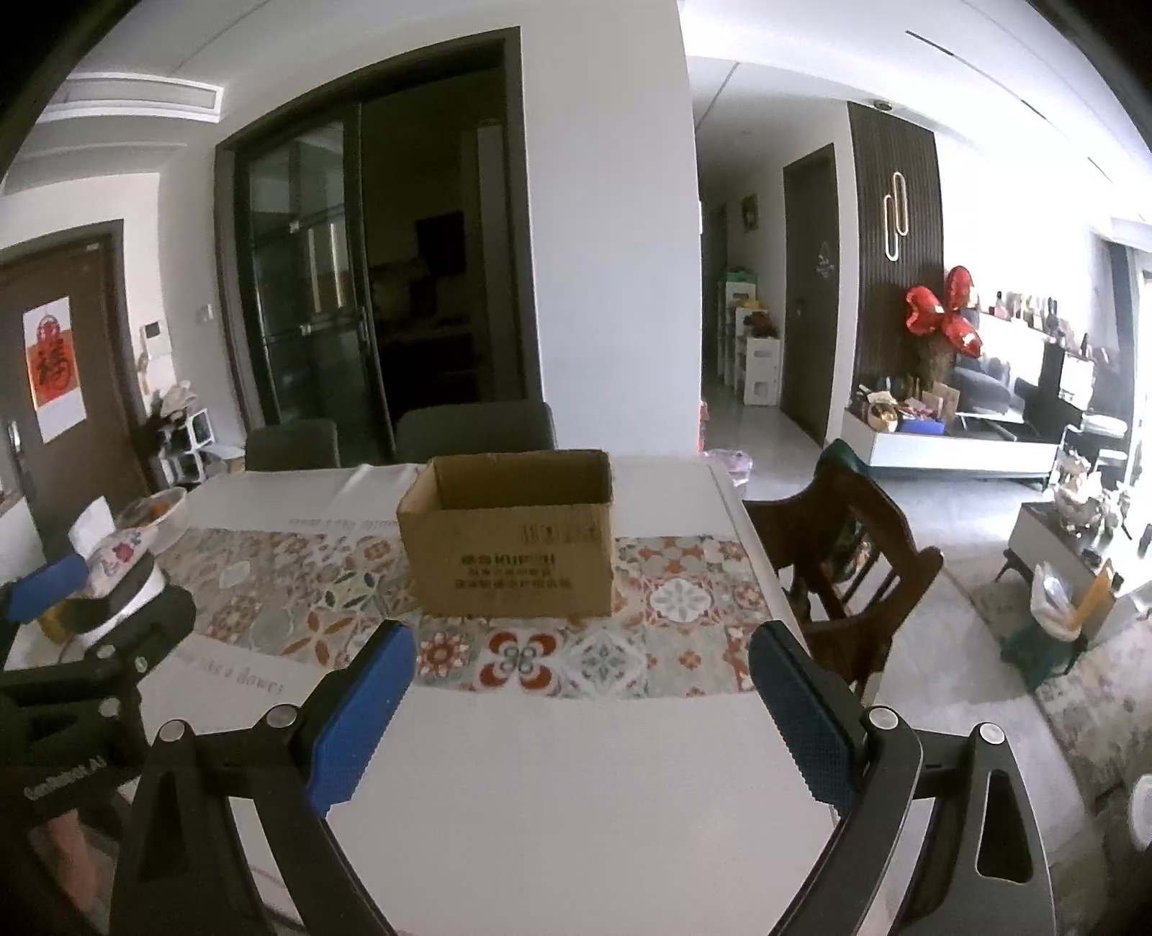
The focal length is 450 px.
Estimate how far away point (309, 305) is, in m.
1.593
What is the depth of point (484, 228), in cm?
149.2
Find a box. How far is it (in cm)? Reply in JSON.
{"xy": [502, 534], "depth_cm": 44.7}
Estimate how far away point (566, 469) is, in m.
0.569
